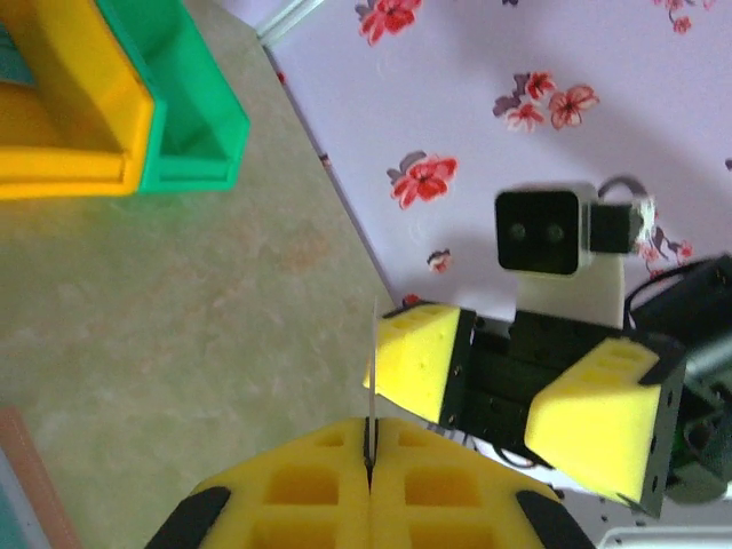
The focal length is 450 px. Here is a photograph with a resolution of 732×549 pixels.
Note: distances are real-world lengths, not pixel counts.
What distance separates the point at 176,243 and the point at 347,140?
0.471 m

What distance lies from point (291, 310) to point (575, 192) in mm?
340

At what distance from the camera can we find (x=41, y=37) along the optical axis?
1.014 ft

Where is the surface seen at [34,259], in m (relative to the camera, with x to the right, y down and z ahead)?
(-0.199, -0.009, 0.268)

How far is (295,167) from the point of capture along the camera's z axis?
66.0 cm

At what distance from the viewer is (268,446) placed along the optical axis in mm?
359

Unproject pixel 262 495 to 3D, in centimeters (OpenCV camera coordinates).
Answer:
(-1.5, 3.1, 6.3)

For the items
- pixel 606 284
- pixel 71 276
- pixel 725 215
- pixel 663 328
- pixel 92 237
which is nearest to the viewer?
pixel 606 284

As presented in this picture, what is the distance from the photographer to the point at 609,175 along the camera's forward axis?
650mm

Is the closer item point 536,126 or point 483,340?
point 483,340

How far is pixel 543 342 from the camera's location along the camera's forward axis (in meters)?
0.207

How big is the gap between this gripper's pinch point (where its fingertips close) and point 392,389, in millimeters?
92

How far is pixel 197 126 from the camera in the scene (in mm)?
423

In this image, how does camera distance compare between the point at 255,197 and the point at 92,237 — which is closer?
the point at 92,237

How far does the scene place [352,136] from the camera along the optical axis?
2.549 feet

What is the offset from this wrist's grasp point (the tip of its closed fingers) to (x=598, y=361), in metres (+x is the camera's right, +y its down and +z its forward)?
(0.079, 0.000, 0.058)

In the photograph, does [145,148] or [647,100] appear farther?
[647,100]

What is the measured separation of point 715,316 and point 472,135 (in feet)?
1.780

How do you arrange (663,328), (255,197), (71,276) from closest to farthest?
(663,328)
(71,276)
(255,197)

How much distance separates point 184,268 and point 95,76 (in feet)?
0.496

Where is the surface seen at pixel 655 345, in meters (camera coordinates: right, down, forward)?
(0.107, 0.027, 0.165)

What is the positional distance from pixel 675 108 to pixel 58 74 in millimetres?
715

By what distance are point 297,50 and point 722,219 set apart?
712 millimetres

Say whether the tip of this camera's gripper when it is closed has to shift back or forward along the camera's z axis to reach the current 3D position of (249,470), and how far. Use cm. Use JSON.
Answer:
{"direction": "back", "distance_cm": 2.7}

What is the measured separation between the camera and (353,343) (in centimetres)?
56.3

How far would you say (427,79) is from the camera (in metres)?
0.723

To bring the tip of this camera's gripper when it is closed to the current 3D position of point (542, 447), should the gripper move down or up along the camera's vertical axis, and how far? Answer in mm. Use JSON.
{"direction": "down", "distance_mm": 21}
